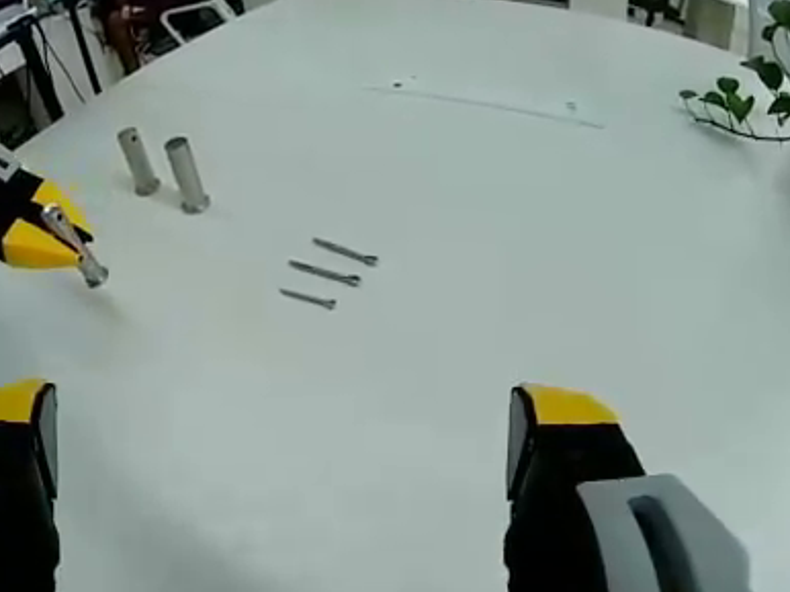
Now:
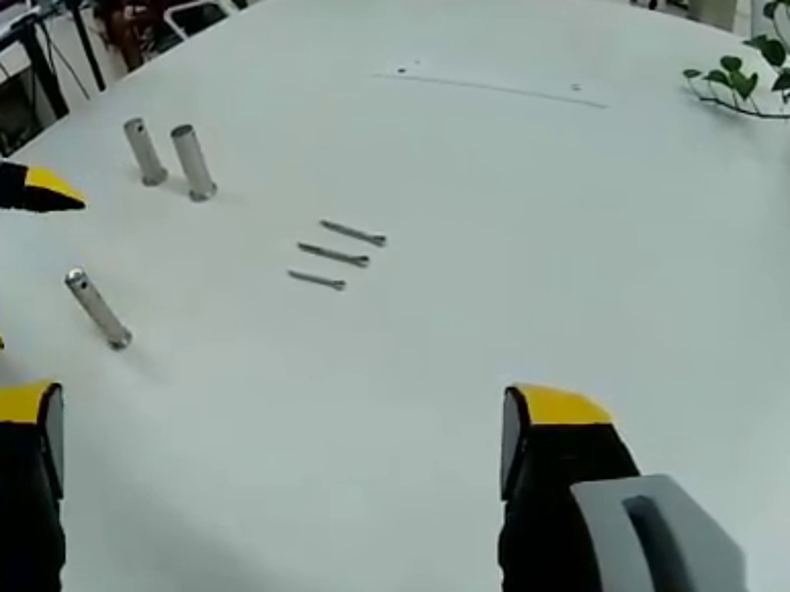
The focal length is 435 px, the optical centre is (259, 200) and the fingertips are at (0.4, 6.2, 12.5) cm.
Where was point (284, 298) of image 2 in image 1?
[275, 315]
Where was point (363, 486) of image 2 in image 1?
[356, 500]
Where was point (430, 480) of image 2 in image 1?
[425, 494]
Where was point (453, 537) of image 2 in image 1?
[451, 548]
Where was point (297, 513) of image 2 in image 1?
[289, 525]
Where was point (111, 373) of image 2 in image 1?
[104, 381]
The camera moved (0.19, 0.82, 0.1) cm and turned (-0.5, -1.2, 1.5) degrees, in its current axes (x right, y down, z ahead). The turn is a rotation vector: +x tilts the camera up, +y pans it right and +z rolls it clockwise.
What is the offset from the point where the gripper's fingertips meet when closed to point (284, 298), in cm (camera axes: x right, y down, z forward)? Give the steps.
Match in image 1: (275, 315)
Lens distortion: too large to triangulate
Estimated depth ≈ 26.9 cm
Right of the camera = (x - centre x) * depth / focal length = (284 - 259) * 26.9 / 435 = 1.5 cm
Down from the camera = (y - centre y) * depth / focal length = (298 - 200) * 26.9 / 435 = 6.1 cm
From the fingertips = (right, down, depth) - fingertips = (1.5, 6.1, 26.9) - (0.4, 6.2, 12.5) = (1.1, -0.1, 14.4) cm
Between the fingers? no
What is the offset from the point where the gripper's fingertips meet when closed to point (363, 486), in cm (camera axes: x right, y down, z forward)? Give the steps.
Match in image 1: (356, 500)
Lens distortion: too large to triangulate
Estimated depth ≈ 16.4 cm
Right of the camera ≈ 4.7 cm
Down from the camera ≈ 13.1 cm
From the fingertips = (right, down, depth) - fingertips = (4.7, 13.1, 16.4) - (0.4, 6.2, 12.5) = (4.3, 6.9, 3.9) cm
Between the fingers? no
